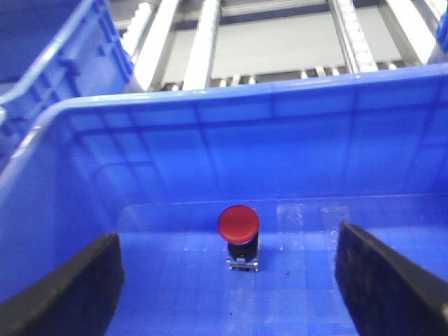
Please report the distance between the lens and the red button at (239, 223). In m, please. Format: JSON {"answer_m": 0.305}
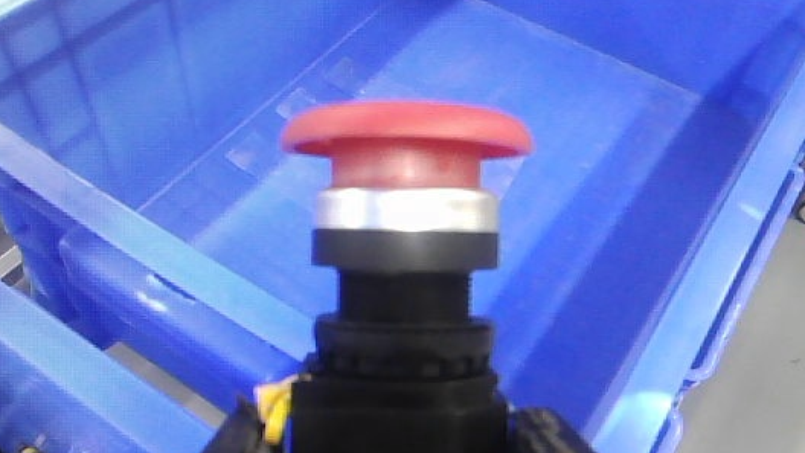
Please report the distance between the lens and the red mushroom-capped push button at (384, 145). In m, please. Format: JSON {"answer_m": 0.106}
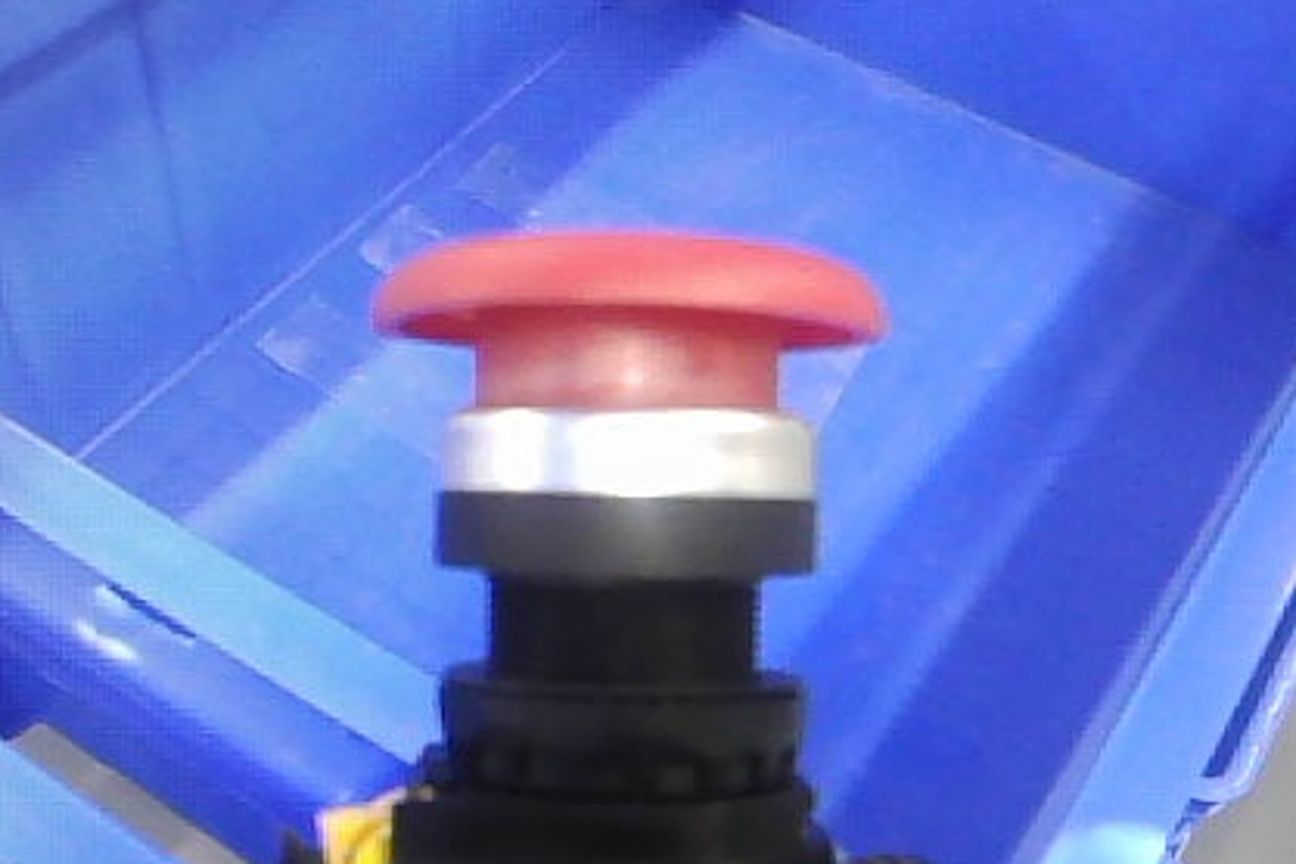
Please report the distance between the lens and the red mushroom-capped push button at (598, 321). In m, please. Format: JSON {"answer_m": 0.106}
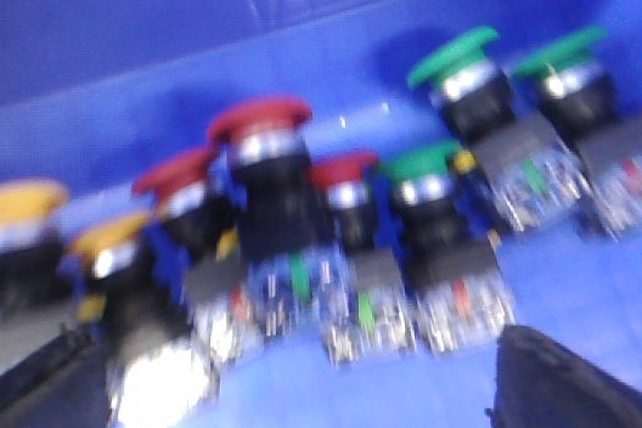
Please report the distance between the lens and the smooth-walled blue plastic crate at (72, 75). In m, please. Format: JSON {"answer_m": 0.224}
